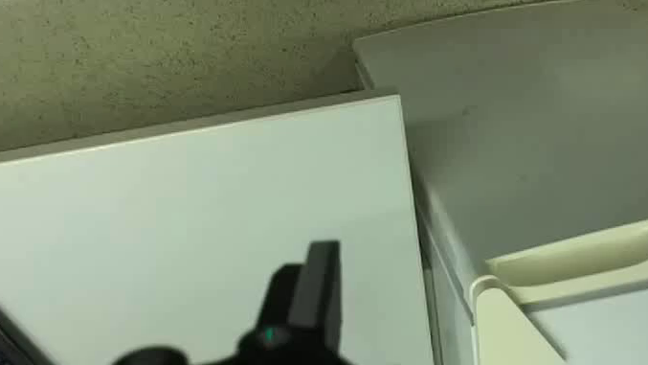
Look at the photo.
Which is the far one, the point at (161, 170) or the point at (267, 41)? point at (267, 41)
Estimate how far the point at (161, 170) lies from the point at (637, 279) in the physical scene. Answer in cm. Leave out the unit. 42.7
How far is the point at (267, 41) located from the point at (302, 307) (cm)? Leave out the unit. 124.3
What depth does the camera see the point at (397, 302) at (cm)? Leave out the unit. 72.2
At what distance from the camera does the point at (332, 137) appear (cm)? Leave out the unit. 64.9
